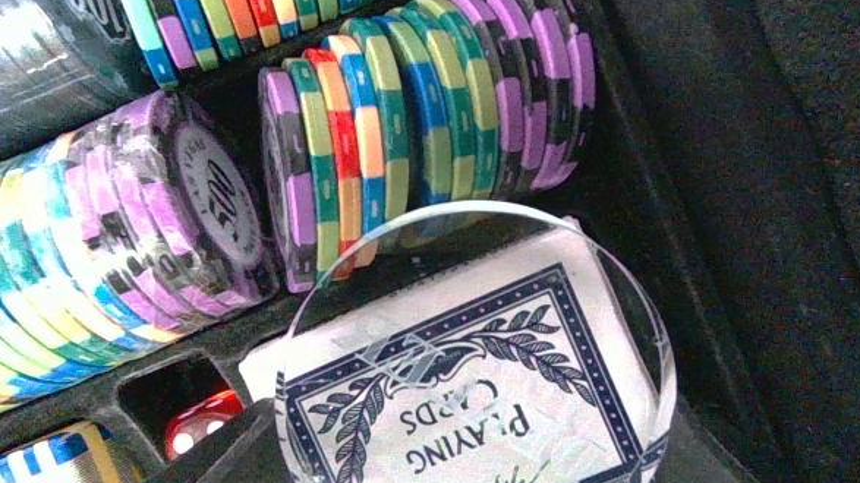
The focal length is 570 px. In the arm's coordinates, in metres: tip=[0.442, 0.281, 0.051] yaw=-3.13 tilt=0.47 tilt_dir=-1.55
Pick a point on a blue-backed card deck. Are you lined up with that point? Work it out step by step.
Blue-backed card deck: pixel (264, 372)
Spot straight below the gripper: (475, 431)
Gap right in the image: about -0.037 m
Gap up in the image: about 0.008 m
Image right, in the arm's axes = (cos(yaw), sin(yaw)) = (cos(-3.13), sin(-3.13)) = (-1.000, -0.012)
Image up, in the arm's axes = (-sin(yaw), cos(yaw)) = (0.012, -1.000)
Move = gap right * image right + gap up * image up = -0.037 * (-1.000, -0.012) + 0.008 * (0.012, -1.000) = (0.037, -0.008) m
Goal = tip + move = (0.442, 0.281) + (0.037, -0.008) = (0.479, 0.273) m
Distance to move = sqrt(0.037^2 + (-0.008)^2) = 0.038 m
Lined up (within 0.02 m)? 0.038 >= 0.02, so no
